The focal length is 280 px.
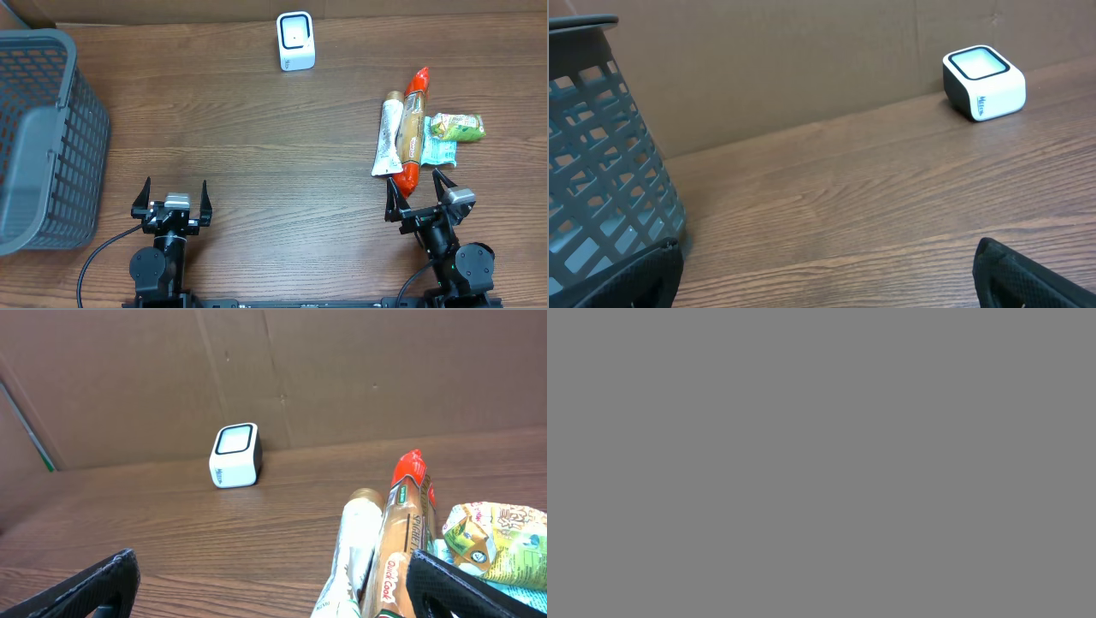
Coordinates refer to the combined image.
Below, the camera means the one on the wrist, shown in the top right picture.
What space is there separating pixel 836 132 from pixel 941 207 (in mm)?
283

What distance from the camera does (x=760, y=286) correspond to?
29.2 centimetres

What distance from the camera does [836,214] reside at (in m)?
0.358

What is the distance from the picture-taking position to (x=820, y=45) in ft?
1.855

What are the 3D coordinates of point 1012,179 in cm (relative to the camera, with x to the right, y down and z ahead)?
(22.4, 2.9, 32.8)

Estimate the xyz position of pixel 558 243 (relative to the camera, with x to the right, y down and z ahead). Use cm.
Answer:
(-20.2, 6.7, 20.9)

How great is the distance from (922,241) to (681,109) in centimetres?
60.7

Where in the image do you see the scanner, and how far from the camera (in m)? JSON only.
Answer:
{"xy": [983, 83], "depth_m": 0.431}

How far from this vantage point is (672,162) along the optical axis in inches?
25.57

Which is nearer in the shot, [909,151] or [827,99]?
[909,151]

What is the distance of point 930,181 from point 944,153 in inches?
2.65

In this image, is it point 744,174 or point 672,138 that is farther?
point 672,138

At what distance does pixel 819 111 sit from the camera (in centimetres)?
63.8

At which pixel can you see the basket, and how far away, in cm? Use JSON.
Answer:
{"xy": [600, 171], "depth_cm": 24.2}

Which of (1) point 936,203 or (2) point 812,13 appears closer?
(1) point 936,203

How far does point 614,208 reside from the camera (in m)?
0.249

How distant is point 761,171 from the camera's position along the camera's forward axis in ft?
1.650

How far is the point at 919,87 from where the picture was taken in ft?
1.961

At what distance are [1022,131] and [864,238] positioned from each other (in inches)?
11.40
